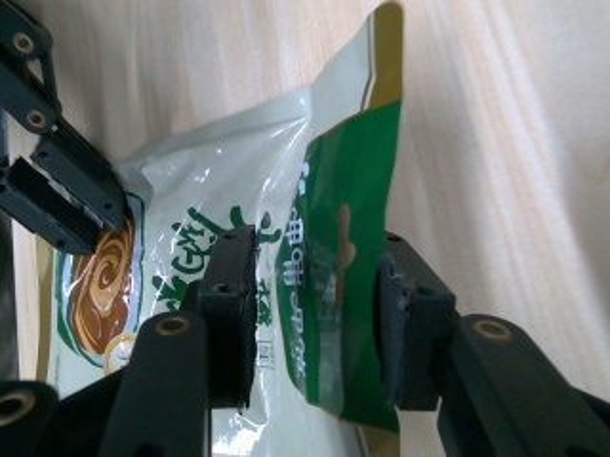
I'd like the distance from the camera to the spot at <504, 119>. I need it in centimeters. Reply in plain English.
The estimated depth of the spot at <504, 119> from the camera is 13.8 cm.

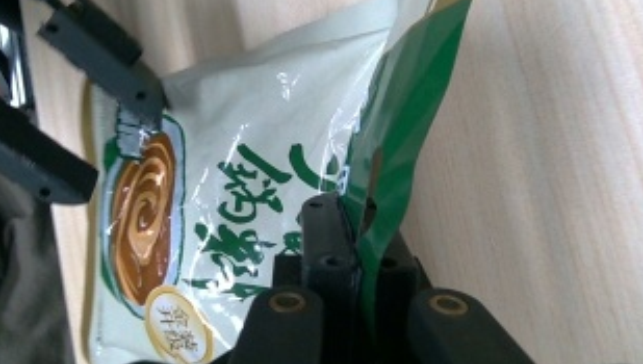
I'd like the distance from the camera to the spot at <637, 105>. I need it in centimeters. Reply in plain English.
The estimated depth of the spot at <637, 105> from the camera is 11.9 cm.

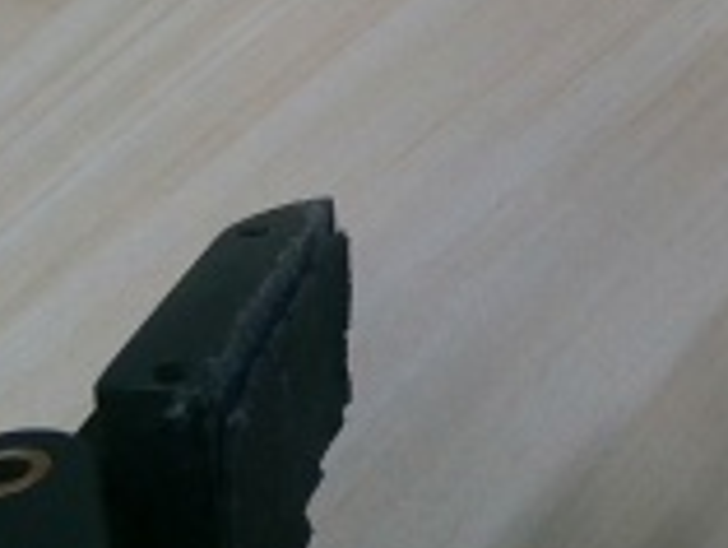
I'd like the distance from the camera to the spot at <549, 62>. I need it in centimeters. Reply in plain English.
The estimated depth of the spot at <549, 62> from the camera is 17.9 cm.

